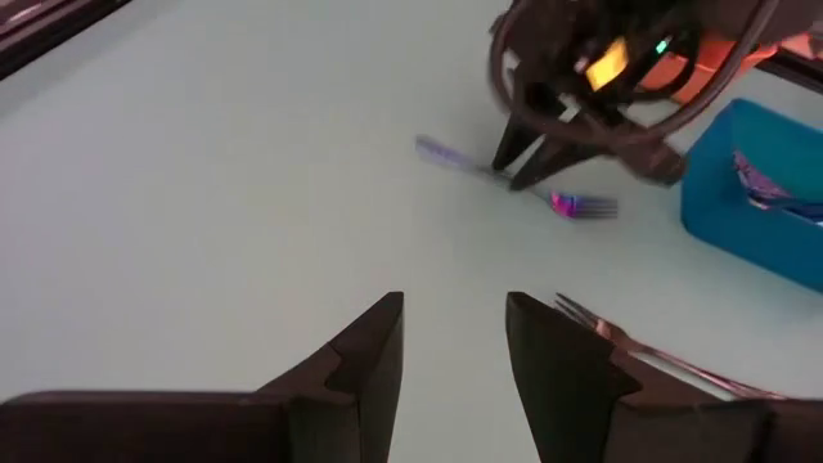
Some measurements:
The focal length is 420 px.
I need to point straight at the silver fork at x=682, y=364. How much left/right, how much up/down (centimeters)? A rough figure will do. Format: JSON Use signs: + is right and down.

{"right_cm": 19, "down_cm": 14}

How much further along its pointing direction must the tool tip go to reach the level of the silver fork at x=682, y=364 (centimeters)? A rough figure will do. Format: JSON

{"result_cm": 16}

